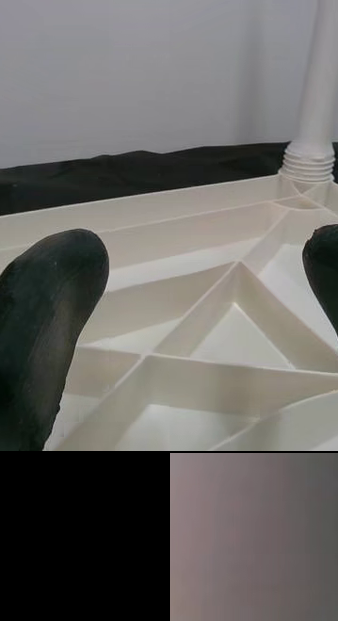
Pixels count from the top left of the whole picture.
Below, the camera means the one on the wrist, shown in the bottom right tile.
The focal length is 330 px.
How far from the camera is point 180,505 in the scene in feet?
0.145

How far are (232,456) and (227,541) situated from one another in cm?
1.1

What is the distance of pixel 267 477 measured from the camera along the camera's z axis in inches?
1.69

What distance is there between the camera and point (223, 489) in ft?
0.142

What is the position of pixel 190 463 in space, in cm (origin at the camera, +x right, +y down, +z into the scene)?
(-0.8, -0.9, 4.2)

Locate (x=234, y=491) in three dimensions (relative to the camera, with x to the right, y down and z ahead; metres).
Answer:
(-0.003, -0.006, 0.043)

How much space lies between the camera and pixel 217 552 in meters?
0.047

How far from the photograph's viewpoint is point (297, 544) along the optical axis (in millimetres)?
46

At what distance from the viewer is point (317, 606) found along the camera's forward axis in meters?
0.051

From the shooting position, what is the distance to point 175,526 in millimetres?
46

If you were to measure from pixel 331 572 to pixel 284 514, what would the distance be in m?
0.011

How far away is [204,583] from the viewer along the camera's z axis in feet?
0.159

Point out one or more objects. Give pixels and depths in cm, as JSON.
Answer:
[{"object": "leg", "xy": [267, 532], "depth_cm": 4.6}]
